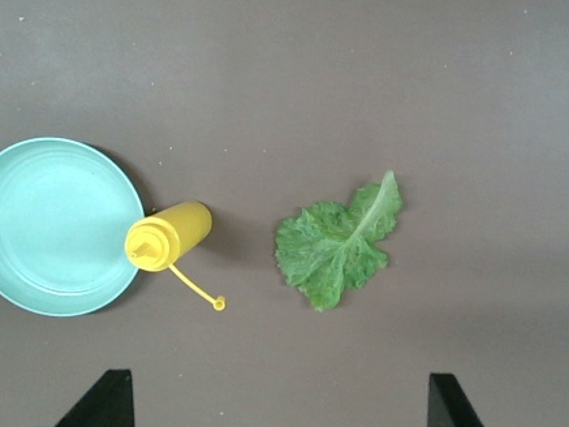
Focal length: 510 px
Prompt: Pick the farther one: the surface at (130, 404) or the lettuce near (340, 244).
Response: lettuce near (340, 244)

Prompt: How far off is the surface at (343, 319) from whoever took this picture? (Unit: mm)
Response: 585

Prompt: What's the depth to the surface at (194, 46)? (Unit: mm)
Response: 548

